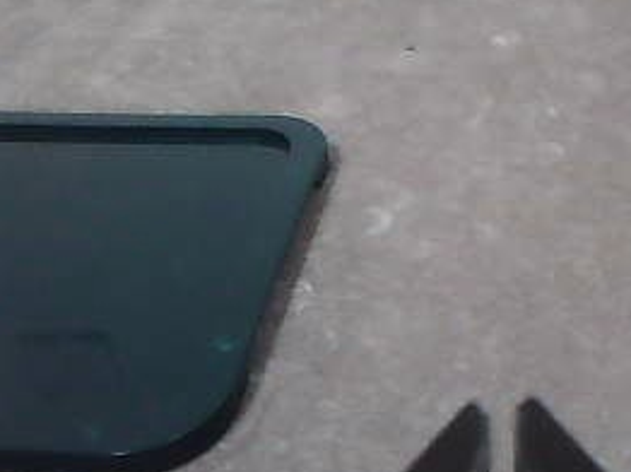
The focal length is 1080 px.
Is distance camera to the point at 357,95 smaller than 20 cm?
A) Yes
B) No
B
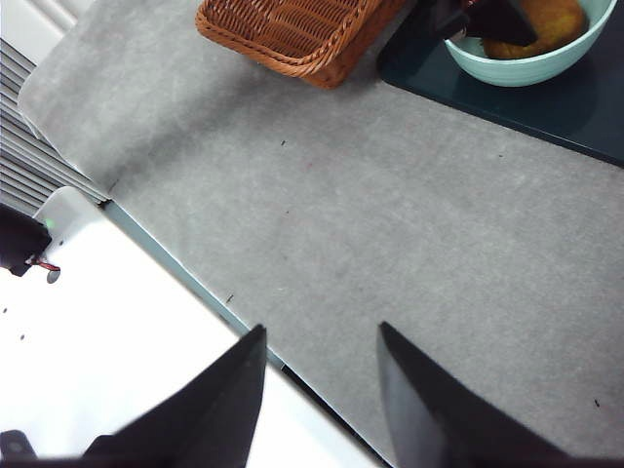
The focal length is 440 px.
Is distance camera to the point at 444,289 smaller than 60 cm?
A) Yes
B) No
A
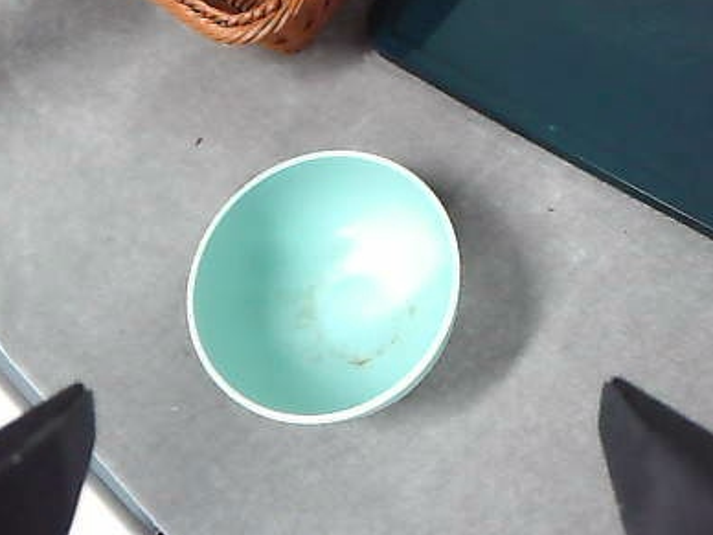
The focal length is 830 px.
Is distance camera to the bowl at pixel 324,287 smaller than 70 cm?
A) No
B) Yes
B
